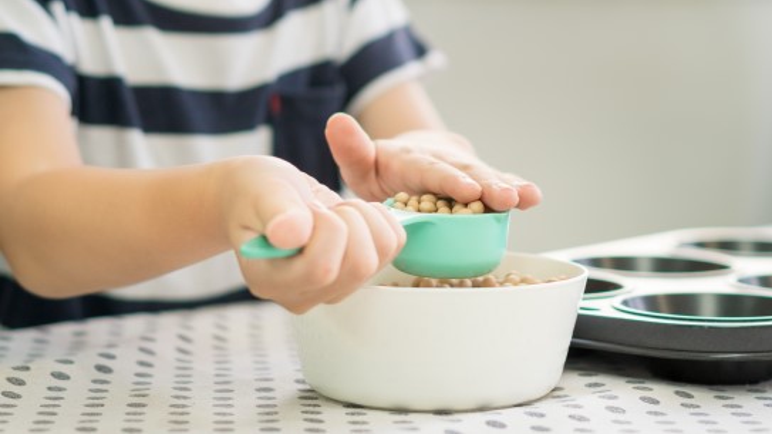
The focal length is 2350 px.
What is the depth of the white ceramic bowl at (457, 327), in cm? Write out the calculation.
Endpoints: (296, 351), (577, 318)
Physical size ≈ 10.4 cm
Size in the image = sqrt((577 - 296)^2 + (351 - 318)^2) = 283 px
Depth = focal length * physical size / size in the image = 2350 * 10.4 / 283 = 86.4 cm
